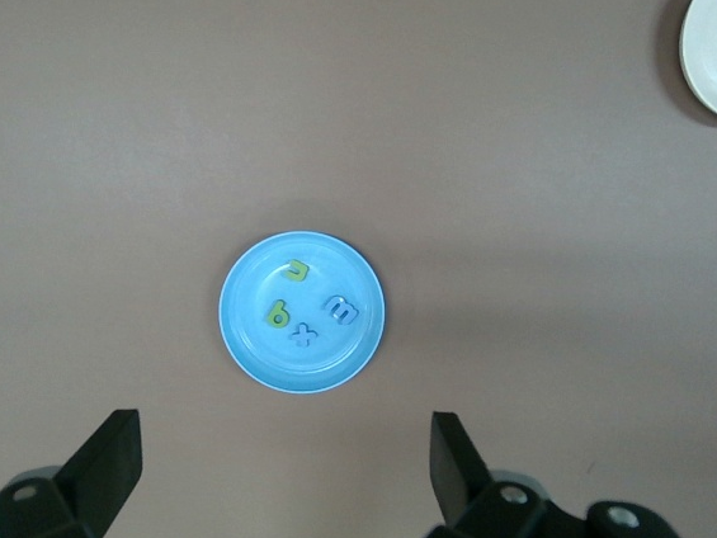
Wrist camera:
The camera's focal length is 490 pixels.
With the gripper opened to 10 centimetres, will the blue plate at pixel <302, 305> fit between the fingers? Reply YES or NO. NO
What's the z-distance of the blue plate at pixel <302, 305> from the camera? Looks like 61.0 centimetres.
